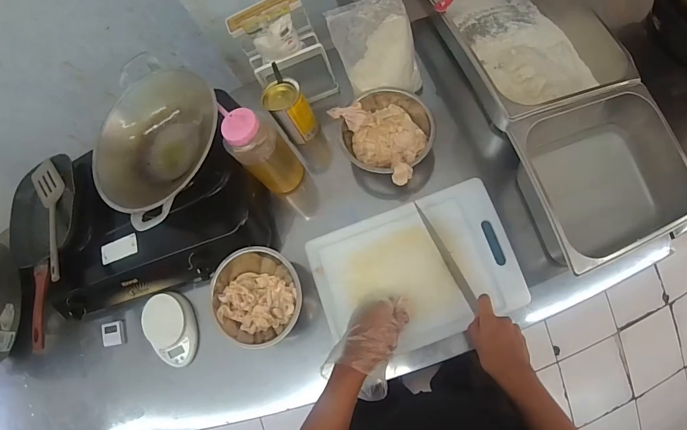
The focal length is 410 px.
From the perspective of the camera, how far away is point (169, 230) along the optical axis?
726mm

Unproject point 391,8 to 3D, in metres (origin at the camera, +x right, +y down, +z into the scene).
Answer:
(0.086, -0.362, 0.639)

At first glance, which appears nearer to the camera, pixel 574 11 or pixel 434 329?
pixel 434 329

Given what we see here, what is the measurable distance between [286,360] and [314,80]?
68.4cm

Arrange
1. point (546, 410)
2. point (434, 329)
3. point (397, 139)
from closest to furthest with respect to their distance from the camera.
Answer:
point (546, 410) → point (434, 329) → point (397, 139)

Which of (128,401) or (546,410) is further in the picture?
(128,401)

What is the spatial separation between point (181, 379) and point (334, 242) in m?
0.42

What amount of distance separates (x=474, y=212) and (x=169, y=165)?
0.56 metres

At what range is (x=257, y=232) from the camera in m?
0.73

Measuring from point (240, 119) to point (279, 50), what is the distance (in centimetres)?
17.3

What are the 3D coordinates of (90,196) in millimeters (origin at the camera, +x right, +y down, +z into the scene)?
(-559, -50, 770)

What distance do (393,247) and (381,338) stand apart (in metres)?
0.19

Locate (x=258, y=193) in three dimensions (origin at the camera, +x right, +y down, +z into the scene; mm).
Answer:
(-161, -41, 753)

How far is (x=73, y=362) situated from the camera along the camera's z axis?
0.77m

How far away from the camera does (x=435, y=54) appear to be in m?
0.92

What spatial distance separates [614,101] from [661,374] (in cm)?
126.3

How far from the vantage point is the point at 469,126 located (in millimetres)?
881

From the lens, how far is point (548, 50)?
72.4 cm

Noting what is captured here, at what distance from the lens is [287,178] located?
0.75m

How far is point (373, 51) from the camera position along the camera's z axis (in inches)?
28.15

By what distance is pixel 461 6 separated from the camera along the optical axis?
0.84m

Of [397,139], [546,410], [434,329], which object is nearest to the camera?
[546,410]
